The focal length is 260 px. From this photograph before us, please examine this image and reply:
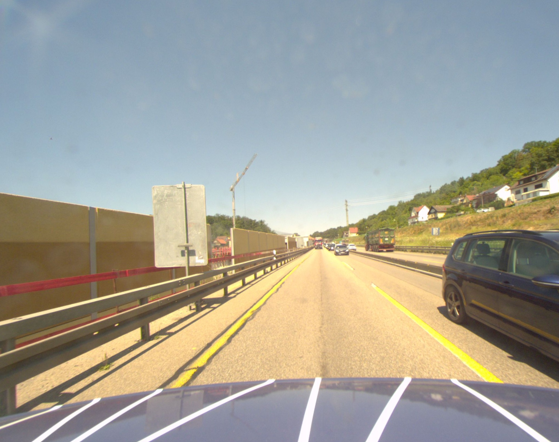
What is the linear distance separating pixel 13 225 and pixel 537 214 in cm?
7033

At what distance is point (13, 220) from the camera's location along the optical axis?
8060mm

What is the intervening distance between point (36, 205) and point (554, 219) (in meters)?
64.0

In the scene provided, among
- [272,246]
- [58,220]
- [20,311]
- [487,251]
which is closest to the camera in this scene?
[487,251]

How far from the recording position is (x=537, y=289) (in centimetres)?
255

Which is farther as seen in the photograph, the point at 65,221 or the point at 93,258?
the point at 93,258

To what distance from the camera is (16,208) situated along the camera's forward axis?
8208 millimetres

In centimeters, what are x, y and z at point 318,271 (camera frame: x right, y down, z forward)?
(244, 301, 1541)

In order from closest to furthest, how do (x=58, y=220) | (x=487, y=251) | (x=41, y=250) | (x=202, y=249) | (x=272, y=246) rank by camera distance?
(x=487, y=251) < (x=202, y=249) < (x=41, y=250) < (x=58, y=220) < (x=272, y=246)

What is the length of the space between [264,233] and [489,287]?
3517 cm

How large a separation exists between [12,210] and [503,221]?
7430 centimetres

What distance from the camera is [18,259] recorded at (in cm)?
805

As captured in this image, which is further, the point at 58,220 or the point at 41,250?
the point at 58,220

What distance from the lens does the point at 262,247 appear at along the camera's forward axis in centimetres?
3623

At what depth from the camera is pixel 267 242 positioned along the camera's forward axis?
3900 cm

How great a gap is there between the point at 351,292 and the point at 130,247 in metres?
9.35

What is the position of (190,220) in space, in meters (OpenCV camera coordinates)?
(-2.11, 0.03, 7.02)

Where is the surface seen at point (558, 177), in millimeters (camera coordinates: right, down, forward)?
(79997, -12656, 65603)

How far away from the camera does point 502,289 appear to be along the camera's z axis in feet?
9.91

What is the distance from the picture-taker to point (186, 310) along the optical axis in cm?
553

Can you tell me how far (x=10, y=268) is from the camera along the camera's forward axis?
7849 mm

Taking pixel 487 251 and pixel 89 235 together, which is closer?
pixel 487 251

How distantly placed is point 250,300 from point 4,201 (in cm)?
667
